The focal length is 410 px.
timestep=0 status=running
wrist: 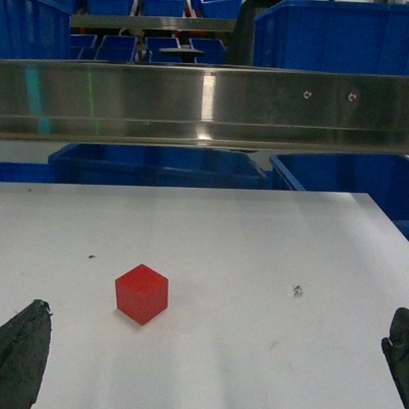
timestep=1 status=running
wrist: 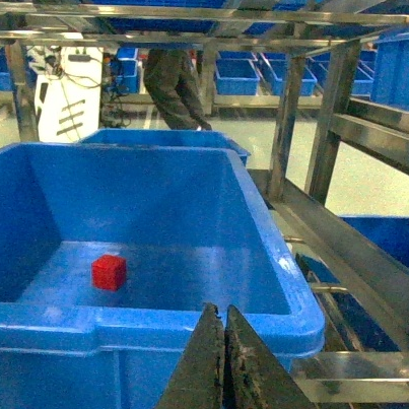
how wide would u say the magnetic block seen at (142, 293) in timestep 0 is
5.3 centimeters
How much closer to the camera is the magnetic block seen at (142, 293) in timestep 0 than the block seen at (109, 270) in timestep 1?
18.7 centimeters
